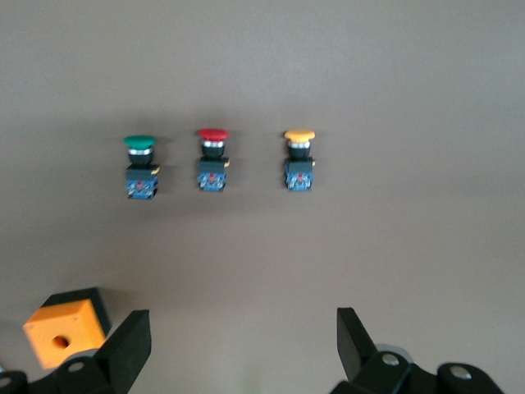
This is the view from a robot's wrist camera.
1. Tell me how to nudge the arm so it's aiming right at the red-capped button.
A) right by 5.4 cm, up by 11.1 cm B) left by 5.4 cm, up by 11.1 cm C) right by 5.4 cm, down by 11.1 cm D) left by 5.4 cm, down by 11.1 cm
B)
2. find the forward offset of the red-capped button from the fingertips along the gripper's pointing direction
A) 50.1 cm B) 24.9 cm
B)
